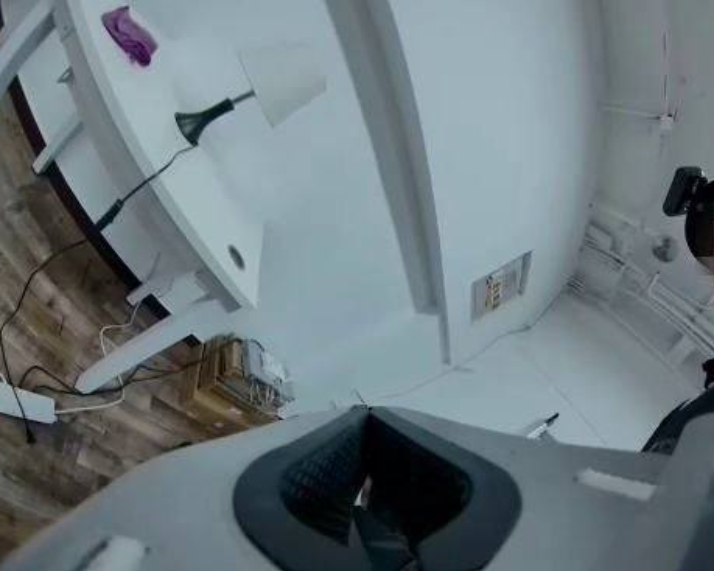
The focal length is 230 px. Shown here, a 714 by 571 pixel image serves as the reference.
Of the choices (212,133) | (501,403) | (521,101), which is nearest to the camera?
(212,133)

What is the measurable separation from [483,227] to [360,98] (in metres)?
0.844

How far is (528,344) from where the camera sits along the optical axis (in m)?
1.765

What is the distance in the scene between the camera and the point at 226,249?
46.0 cm

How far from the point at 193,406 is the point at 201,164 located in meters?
1.023

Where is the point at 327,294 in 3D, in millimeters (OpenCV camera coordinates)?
(-154, 48, 1217)

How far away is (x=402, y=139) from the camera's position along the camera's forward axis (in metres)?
0.901

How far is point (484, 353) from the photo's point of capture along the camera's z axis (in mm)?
1827

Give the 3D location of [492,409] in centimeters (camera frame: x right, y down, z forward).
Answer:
(101.6, 93.8, 150.0)

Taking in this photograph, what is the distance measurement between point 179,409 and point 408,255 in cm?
135.7

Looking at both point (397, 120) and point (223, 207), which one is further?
point (397, 120)

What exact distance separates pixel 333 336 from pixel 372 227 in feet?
2.245

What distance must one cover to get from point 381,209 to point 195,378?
1.184m

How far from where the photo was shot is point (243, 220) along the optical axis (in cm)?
66.7

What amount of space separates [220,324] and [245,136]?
87.9cm

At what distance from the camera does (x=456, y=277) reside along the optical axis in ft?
4.092

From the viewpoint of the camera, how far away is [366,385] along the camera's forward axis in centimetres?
171.3

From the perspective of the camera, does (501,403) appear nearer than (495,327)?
Yes

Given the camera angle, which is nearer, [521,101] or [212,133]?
[212,133]

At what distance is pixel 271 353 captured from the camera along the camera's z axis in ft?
4.255

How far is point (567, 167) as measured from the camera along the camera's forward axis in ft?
3.598

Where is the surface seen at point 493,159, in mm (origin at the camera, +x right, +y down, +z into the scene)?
(631, -591, 932)

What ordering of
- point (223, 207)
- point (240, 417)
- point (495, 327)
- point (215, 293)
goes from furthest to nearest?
point (495, 327) > point (240, 417) > point (223, 207) > point (215, 293)
